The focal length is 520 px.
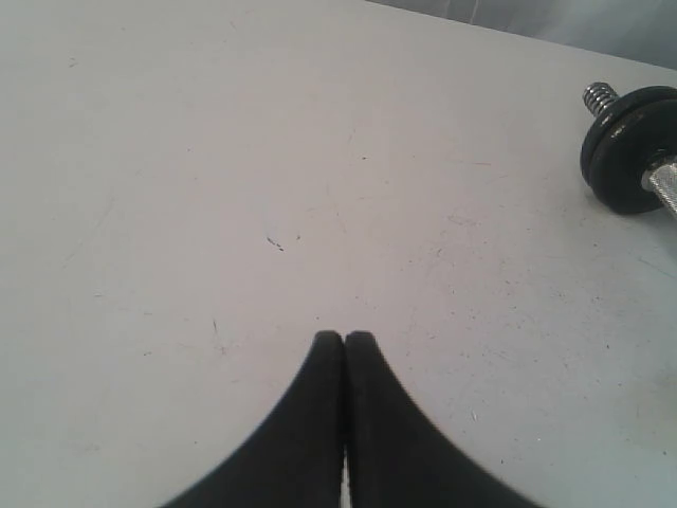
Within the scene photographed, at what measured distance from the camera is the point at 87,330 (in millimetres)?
241

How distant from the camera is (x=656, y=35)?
2.247ft

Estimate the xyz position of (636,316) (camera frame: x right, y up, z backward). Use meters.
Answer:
(0.184, -0.053, -0.324)

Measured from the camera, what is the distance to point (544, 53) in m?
0.65

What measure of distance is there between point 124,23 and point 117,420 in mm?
397

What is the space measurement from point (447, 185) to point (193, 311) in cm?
21.7

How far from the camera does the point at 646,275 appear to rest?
14.09 inches

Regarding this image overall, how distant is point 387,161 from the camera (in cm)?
40.1

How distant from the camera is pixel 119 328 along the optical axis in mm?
245

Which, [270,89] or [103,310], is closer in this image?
[103,310]

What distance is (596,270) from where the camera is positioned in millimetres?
352

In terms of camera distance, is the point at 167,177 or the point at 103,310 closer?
the point at 103,310

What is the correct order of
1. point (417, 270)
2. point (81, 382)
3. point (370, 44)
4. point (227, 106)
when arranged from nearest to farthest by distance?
point (81, 382), point (417, 270), point (227, 106), point (370, 44)

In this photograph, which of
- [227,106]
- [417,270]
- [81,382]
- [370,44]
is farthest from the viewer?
[370,44]

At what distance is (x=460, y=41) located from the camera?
0.63m

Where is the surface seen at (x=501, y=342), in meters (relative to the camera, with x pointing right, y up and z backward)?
(0.091, -0.061, -0.287)

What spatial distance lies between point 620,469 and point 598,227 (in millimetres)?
197

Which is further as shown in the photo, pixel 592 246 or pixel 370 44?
pixel 370 44

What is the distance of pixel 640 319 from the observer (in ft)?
1.06

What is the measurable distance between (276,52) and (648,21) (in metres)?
0.50

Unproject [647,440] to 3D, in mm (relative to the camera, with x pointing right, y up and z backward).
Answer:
(152, -103, -257)

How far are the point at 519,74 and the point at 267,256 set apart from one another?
1.380ft

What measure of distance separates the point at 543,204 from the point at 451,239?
0.10 metres
